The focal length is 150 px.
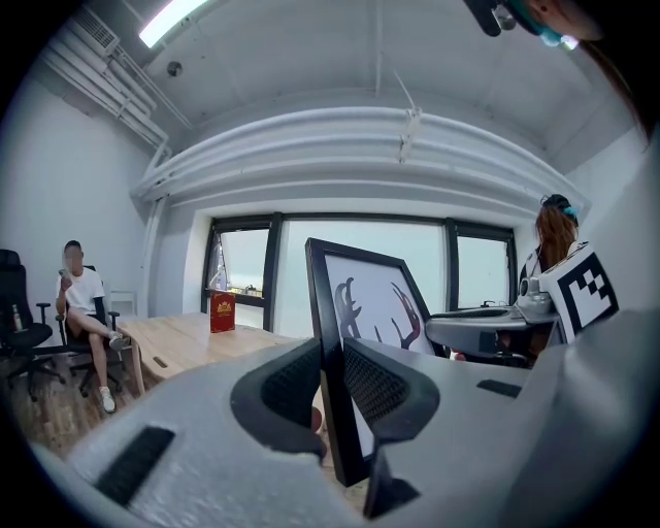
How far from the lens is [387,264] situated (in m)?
0.176

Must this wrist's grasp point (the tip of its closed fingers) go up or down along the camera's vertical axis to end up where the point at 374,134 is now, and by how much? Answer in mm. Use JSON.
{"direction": "up", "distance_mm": 818}

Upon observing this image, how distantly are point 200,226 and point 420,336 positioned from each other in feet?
6.955

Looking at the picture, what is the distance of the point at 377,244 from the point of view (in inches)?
54.74

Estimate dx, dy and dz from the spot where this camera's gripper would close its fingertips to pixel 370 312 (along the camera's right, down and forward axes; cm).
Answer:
(2.8, -0.9, 2.2)

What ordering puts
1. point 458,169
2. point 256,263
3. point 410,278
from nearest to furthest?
1. point 410,278
2. point 458,169
3. point 256,263

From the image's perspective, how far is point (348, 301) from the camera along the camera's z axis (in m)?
0.130

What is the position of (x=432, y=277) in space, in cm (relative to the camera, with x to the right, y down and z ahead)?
(94.2, 14.0, 128.4)

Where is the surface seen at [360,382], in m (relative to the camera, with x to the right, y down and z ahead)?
(0.018, 0.073, 0.081)

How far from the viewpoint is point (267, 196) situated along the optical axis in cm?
123.9

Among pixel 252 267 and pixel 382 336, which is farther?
pixel 252 267

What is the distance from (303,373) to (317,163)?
130.1cm

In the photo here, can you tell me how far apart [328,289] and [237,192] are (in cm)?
164.5

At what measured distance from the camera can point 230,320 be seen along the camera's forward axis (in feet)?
3.130

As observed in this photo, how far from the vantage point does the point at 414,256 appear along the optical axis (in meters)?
1.331

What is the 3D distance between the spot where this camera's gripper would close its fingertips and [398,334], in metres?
0.061

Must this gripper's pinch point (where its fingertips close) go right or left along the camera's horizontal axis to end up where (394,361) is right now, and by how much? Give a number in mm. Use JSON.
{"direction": "right", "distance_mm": 25}

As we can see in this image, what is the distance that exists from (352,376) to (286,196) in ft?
4.396

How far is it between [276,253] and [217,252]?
942 millimetres

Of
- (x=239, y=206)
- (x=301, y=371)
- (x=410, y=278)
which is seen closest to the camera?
(x=301, y=371)

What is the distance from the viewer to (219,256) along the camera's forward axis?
5.720 feet

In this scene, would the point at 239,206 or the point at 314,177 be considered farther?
the point at 239,206

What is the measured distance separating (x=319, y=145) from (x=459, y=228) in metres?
1.408

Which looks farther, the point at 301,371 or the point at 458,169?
the point at 458,169

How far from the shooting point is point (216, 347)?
0.667 metres

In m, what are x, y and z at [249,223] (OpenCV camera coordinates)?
(-0.883, -0.430, 1.548)

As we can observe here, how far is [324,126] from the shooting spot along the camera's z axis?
712 mm
